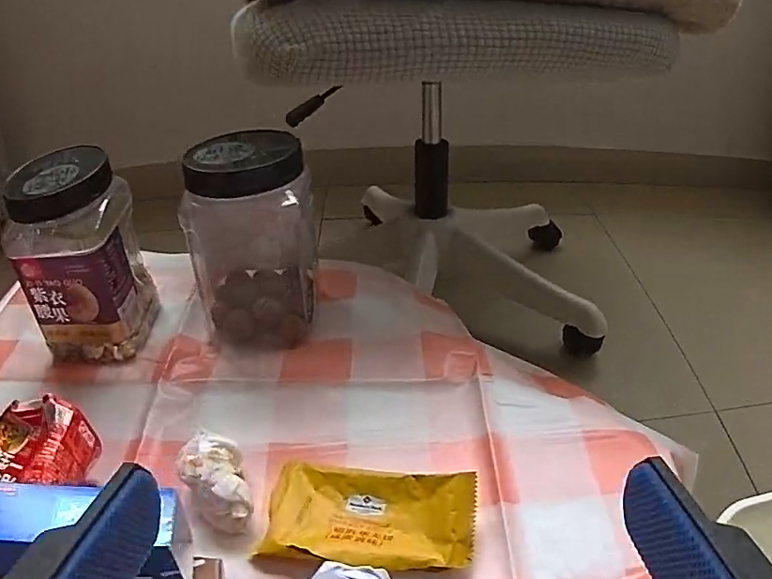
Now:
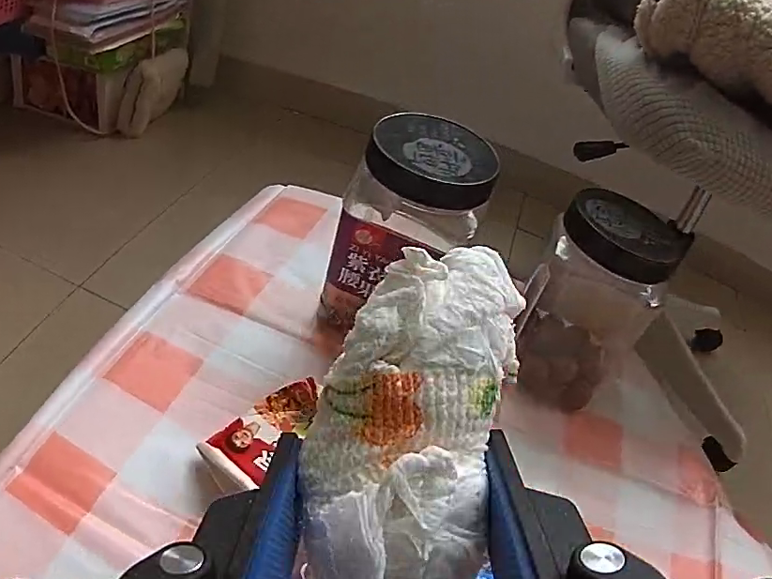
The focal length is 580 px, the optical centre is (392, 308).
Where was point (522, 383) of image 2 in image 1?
[233, 340]
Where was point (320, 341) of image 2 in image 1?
[54, 375]
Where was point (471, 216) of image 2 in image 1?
[93, 211]
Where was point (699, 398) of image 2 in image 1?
[533, 292]
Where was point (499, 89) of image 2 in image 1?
[259, 103]
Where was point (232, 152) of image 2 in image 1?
hidden
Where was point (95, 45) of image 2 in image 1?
out of view
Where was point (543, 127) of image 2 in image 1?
[314, 118]
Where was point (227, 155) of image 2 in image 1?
hidden
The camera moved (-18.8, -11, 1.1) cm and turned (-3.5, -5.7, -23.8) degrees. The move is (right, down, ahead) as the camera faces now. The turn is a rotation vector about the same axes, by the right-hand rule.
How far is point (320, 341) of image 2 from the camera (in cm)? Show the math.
Match in image 1: (54, 375)
Lens distortion: too large to triangulate
Estimated depth ≈ 46.1 cm
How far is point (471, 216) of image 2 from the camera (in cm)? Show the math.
Match in image 1: (93, 211)
Lens distortion: too large to triangulate
Estimated depth ≈ 39.1 cm
